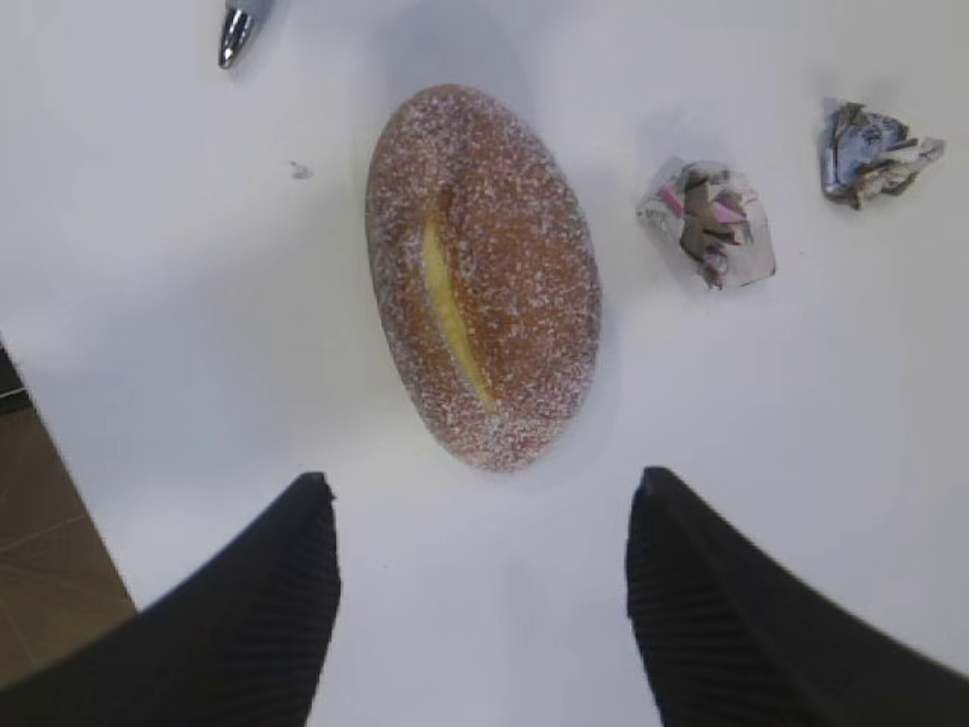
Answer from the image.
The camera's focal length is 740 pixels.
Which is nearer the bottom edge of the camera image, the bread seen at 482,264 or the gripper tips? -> the gripper tips
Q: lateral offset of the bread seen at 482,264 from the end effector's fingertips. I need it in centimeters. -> right: 0.2
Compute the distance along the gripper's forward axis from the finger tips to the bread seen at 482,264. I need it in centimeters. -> 7.7
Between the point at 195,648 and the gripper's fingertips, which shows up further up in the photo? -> the gripper's fingertips
